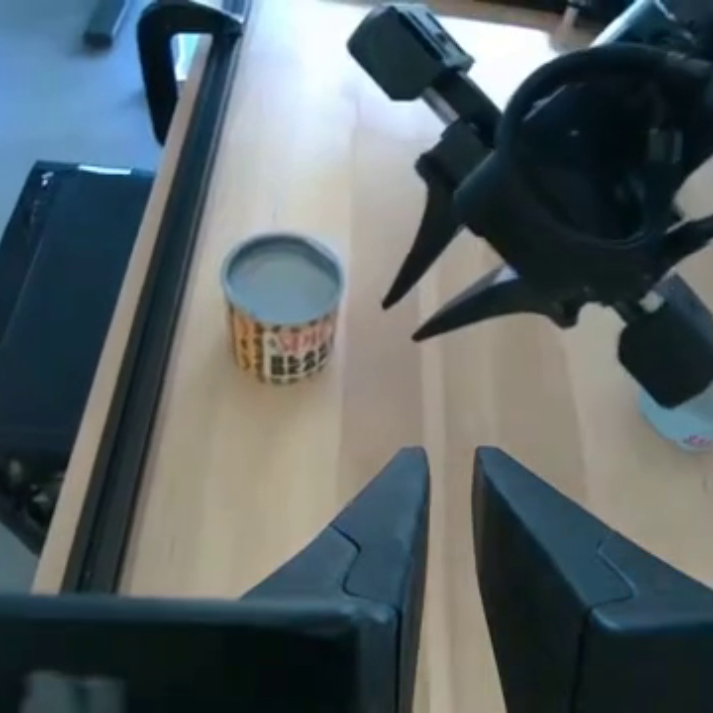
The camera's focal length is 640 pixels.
Determine whether the labelled can is narrower than 0.07 m. (yes/no) -> Yes
how long the labelled can in real life -> 0.084 m
Say how far the labelled can at (286,319) is from the black rail at (155,298). -> 0.097 m
